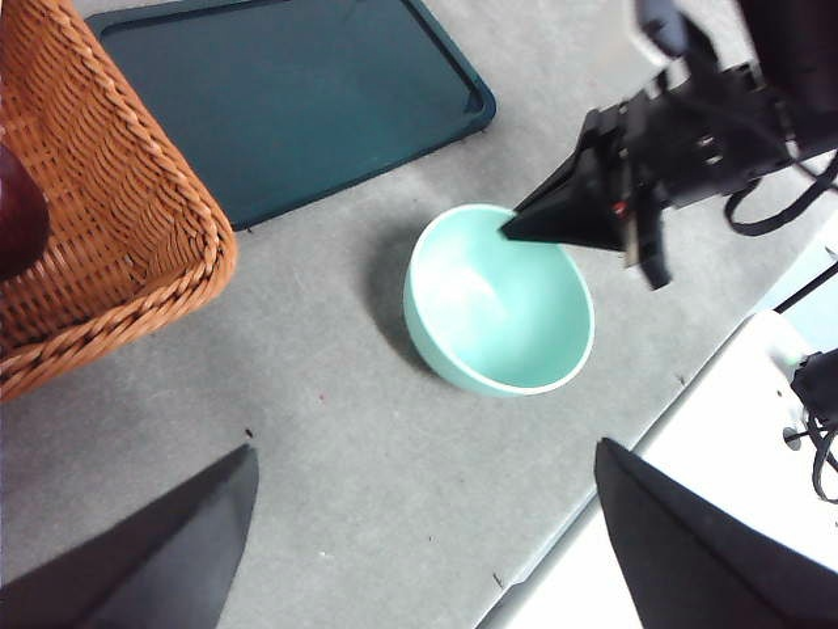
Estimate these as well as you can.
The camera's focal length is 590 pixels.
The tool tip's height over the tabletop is 8.1 in.
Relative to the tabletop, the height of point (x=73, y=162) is 0.7 in.
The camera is 12.6 in above the tabletop.
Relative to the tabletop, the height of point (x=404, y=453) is 0.0 in.
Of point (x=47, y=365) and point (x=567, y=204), point (x=47, y=365) is lower.
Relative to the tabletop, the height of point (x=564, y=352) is 1.8 in.
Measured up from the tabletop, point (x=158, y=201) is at 1.9 in.
